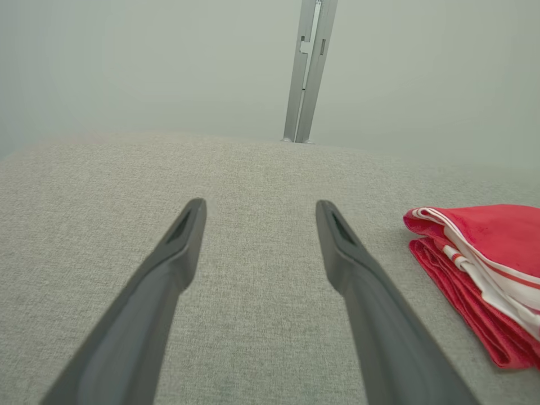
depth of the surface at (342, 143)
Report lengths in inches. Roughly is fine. Maybe 32 inches.
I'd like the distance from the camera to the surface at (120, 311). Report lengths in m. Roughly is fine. Approximately 0.06 meters.
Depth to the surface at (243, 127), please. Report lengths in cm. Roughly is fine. Its depth is about 77 centimeters.
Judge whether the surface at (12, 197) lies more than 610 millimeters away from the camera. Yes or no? no
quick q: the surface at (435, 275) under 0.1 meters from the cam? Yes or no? no
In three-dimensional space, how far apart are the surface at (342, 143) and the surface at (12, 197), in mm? About 750 millimeters.
